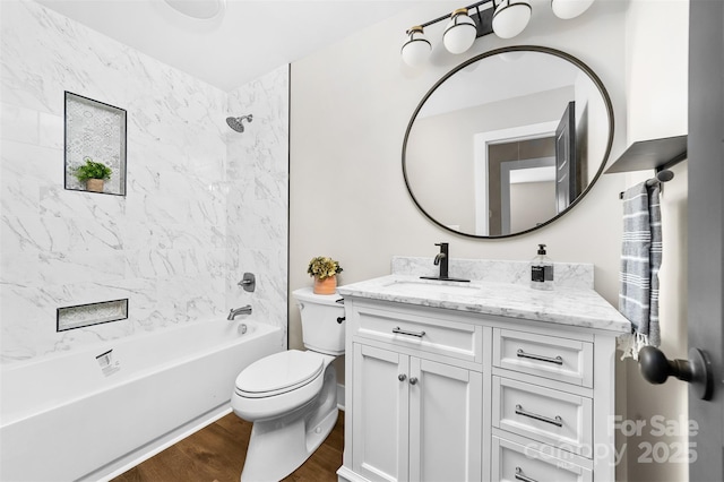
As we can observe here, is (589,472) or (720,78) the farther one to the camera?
(589,472)

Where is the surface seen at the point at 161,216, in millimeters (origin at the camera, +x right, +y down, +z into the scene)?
(-1541, -187, 2320)

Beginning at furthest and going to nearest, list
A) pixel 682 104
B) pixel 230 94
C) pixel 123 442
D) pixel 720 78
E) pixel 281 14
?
pixel 230 94 → pixel 281 14 → pixel 123 442 → pixel 682 104 → pixel 720 78

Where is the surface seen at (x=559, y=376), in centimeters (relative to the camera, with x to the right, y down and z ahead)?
(61, 41, 93)

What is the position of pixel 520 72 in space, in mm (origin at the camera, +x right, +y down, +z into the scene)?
(775, -820, 1475)

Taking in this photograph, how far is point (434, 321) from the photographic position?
3.73ft

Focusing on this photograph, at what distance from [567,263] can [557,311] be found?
22.1 inches

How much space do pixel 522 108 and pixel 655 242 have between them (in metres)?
0.89

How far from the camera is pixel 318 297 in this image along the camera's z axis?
1.86 metres

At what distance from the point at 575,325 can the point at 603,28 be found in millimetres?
1305

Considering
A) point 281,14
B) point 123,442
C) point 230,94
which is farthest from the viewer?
point 230,94

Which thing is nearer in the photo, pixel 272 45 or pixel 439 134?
pixel 439 134

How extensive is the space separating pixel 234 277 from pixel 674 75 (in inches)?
111

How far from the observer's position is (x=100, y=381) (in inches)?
75.5

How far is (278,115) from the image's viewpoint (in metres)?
2.36

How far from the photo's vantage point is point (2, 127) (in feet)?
5.38

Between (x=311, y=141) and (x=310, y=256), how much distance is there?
2.70ft

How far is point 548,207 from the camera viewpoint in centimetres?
143

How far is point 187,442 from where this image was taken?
1.72 meters

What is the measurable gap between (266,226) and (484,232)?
5.45 feet

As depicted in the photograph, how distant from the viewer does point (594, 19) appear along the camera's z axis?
1323 millimetres

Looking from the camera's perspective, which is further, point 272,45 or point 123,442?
point 272,45

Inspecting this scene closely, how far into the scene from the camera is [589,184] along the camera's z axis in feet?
4.38
